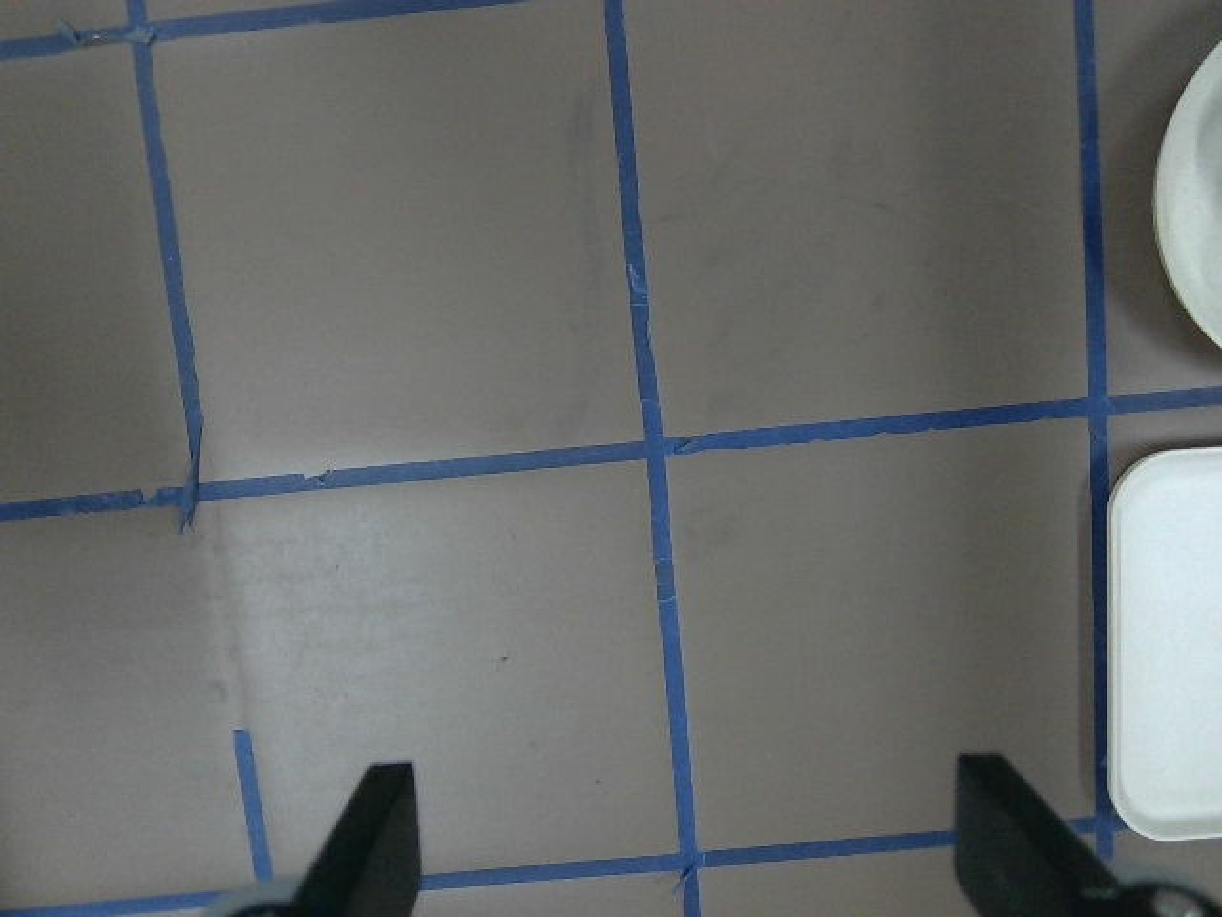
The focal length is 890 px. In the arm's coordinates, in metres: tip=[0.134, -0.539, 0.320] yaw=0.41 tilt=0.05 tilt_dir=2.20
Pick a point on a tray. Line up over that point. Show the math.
Tray: pixel (1169, 650)
Where the gripper would land: (645, 524)
Error right in the picture ≈ 0.290 m
Error up in the picture ≈ -0.079 m
Picture right, in the arm's axes = (cos(yaw), sin(yaw)) = (cos(0.41), sin(0.41)) = (0.917, 0.399)
Picture up, in the arm's axes = (-sin(yaw), cos(yaw)) = (-0.399, 0.917)
Move = error right × picture right + error up × picture up = 0.290 × (0.917, 0.399) + (-0.079) × (-0.399, 0.917) = (0.297, 0.043) m
New position = tip + move = (0.134, -0.539) + (0.297, 0.043) = (0.431, -0.496) m
Length of the move = √(0.297² + 0.043²) = 0.300 m
Lined up before the move (within 0.02 m)? 0.300 ≥ 0.02, so no
